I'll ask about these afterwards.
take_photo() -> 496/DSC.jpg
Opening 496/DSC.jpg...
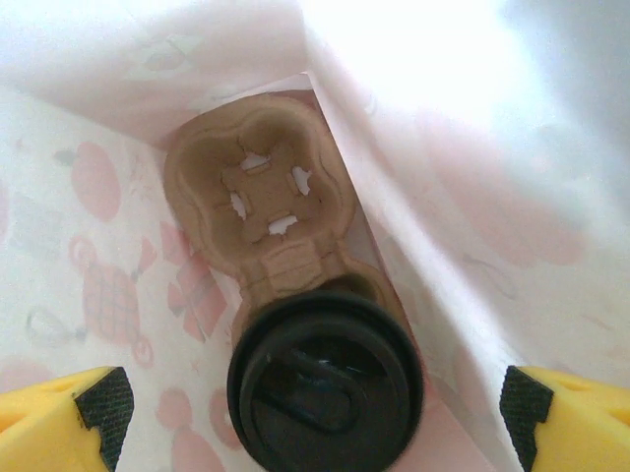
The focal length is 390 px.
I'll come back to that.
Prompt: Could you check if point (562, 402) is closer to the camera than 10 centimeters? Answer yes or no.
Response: Yes.

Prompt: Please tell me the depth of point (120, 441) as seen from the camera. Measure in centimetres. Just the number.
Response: 8.9

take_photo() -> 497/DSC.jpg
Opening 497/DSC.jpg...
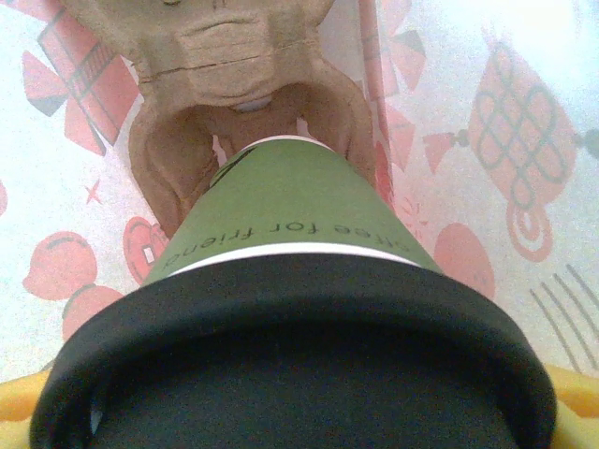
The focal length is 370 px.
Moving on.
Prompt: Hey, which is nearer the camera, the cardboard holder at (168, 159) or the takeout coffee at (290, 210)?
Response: takeout coffee

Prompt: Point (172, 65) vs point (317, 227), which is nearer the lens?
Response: point (317, 227)

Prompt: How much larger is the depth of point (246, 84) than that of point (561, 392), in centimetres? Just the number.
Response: 7.7

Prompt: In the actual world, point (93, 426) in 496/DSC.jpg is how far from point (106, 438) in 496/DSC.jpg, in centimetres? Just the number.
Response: 0.6

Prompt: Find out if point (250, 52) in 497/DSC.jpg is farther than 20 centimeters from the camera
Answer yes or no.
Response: No.

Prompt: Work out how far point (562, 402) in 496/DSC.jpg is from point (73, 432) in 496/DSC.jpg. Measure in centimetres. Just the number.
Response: 9.3

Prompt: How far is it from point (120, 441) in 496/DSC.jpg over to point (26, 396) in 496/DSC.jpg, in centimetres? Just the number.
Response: 2.4

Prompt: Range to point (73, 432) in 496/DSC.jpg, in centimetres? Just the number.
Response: 7.3

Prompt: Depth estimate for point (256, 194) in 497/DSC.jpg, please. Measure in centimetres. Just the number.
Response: 8.3

